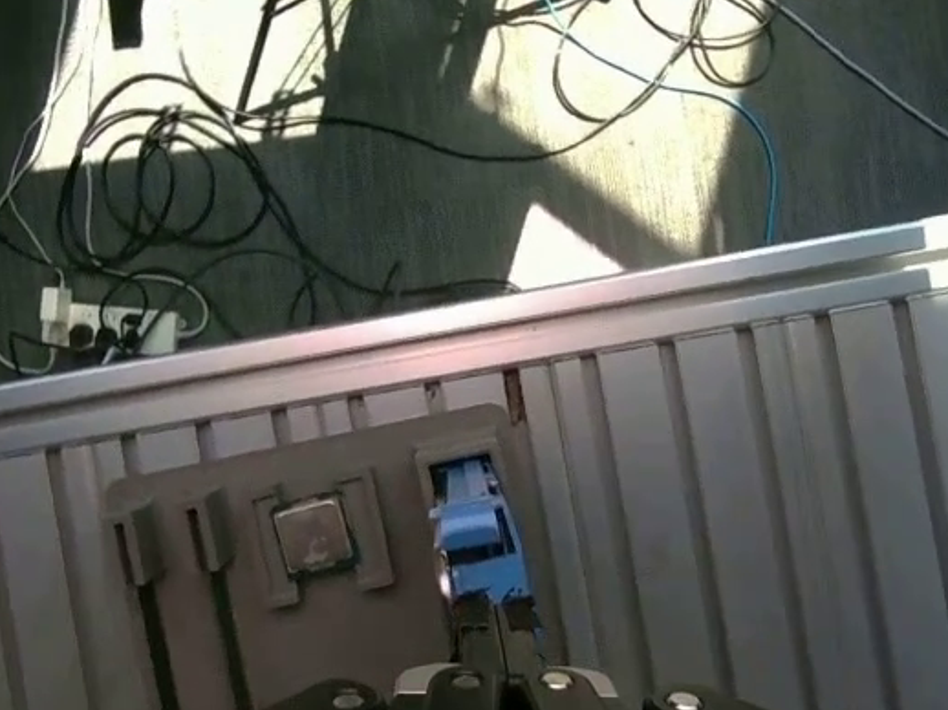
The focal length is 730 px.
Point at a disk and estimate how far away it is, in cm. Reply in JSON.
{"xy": [473, 527], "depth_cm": 20.3}
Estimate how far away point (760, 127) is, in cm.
118.8
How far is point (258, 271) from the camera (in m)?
1.208
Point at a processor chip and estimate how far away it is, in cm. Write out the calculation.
Pixel: (312, 535)
Edges: (305, 500), (322, 571)
Span in pixels = sqrt((322 - 305)^2 + (571 - 500)^2) = 73 px
Physical span: about 3.6 cm
Depth = focal length * physical span / span in pixels = 730 * 3.6 / 73 = 36.0 cm
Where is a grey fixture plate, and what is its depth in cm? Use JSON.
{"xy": [178, 637], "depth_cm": 35.8}
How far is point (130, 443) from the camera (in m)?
0.373
